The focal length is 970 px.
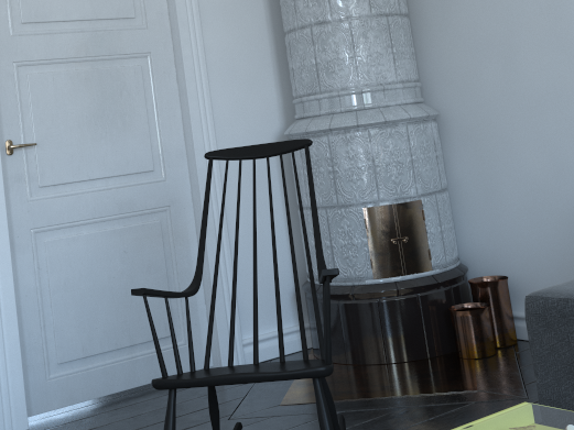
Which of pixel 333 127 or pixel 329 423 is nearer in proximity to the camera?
pixel 329 423

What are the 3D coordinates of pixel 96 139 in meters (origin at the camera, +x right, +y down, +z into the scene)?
(-0.85, -0.33, 4.32)

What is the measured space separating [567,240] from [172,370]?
1.81 metres

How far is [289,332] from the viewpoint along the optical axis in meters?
4.82

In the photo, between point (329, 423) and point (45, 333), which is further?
point (45, 333)

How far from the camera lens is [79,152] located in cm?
427

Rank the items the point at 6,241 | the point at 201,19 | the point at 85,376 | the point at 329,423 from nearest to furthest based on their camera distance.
1. the point at 329,423
2. the point at 6,241
3. the point at 85,376
4. the point at 201,19

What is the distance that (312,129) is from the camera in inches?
173

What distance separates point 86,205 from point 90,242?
6.4 inches

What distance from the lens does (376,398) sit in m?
3.90

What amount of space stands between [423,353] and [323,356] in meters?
1.38

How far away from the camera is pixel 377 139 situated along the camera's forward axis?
4.34 meters

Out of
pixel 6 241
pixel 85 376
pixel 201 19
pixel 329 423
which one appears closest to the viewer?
pixel 329 423

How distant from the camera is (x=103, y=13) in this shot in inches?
171

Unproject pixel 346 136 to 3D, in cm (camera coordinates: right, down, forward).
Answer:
(26, -34, 435)

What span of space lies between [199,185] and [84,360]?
910mm

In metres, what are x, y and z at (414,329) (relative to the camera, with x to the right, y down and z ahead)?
(0.54, 0.47, 4.38)

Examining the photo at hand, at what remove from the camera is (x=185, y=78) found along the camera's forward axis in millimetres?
4494

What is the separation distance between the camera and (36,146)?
4.16 metres

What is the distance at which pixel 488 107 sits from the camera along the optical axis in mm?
4455

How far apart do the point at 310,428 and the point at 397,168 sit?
1.26 meters

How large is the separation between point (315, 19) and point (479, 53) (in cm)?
76

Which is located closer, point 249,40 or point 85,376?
point 85,376
